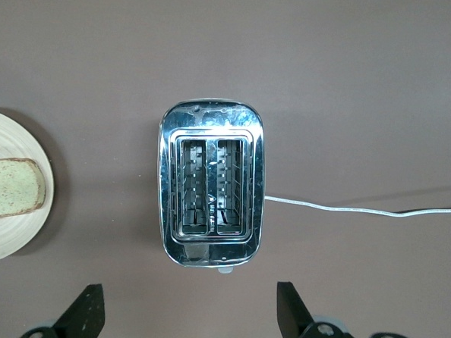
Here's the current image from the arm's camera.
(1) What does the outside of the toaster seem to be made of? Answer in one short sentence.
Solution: It seems to be made of shiny metal.
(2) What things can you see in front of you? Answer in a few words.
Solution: Toaster, cord, plate, bread slice
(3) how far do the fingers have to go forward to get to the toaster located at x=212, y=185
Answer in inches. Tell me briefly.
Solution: About 10.5 inches, forward only.
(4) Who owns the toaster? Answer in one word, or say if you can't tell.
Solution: Unknown
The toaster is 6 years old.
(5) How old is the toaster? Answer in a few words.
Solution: 6 years old
